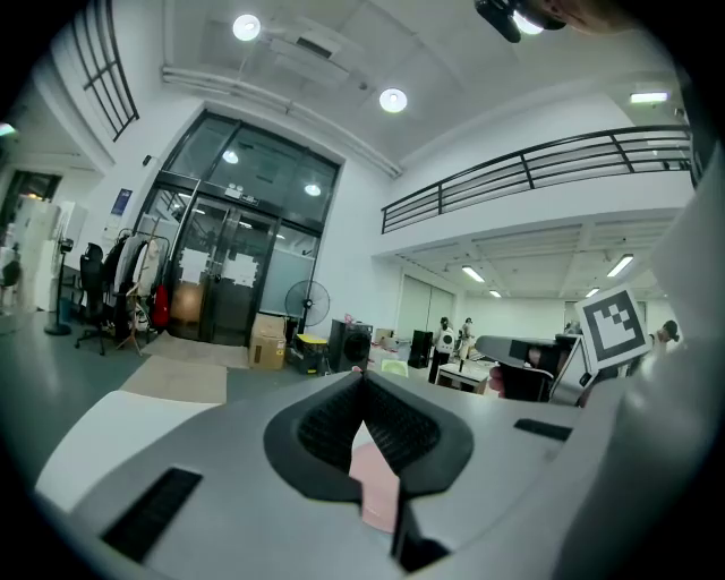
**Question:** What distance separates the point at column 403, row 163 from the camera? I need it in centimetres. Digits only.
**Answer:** 450.1

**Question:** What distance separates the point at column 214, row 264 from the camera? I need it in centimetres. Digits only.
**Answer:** 274.1

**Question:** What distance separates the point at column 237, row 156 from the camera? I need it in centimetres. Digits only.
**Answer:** 287.7

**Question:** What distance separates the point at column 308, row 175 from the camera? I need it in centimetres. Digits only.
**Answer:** 390.5

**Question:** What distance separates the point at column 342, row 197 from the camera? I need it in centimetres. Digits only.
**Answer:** 406.5

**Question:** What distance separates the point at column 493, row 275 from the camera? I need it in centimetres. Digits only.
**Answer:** 467.8

